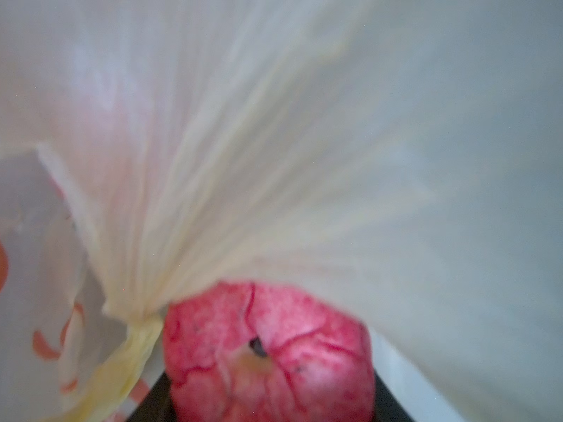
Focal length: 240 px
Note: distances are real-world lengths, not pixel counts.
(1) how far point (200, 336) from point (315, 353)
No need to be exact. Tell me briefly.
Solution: Roughly 31 millimeters.
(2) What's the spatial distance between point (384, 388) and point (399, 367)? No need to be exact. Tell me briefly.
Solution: Just about 92 millimeters.
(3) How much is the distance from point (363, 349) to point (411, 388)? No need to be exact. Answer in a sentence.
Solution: That's roughly 107 millimeters.
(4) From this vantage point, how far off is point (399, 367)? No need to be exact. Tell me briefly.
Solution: 138 millimeters or so.
